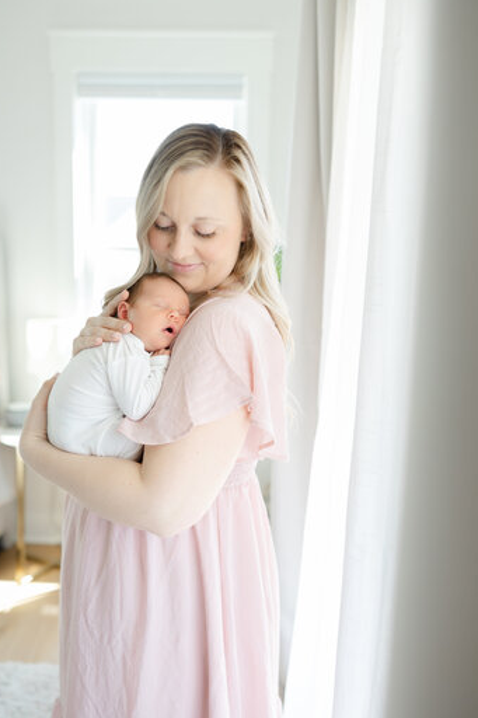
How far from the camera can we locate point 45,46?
10.2ft

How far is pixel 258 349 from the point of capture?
3.02 ft

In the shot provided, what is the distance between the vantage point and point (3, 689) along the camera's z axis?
2.15 meters

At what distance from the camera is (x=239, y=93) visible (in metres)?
3.13

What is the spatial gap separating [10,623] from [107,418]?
1.99 metres

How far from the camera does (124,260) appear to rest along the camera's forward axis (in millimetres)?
3361

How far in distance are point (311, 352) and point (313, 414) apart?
0.64 ft

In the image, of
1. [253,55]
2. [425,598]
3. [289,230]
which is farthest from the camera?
[253,55]

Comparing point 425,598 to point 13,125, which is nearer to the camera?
point 425,598

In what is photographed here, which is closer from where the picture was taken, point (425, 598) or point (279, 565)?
point (425, 598)

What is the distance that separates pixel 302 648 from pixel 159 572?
2.81ft

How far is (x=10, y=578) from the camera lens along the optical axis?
2.97 meters

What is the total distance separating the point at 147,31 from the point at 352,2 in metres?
1.88

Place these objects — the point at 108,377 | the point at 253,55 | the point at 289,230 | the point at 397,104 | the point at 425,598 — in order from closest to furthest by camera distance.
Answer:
the point at 425,598 < the point at 397,104 < the point at 108,377 < the point at 289,230 < the point at 253,55

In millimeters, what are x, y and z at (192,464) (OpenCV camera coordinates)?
(-63, 145, 867)

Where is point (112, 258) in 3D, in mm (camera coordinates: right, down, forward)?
(-667, -530, 3359)

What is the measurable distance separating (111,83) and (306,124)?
1610mm

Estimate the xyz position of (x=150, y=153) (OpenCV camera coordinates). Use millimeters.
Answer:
(-457, -1063, 3296)

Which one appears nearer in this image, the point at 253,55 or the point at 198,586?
the point at 198,586

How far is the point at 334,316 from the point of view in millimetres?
1538

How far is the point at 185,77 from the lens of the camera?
312 centimetres

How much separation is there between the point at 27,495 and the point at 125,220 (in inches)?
61.1

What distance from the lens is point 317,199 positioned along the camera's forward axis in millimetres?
1948
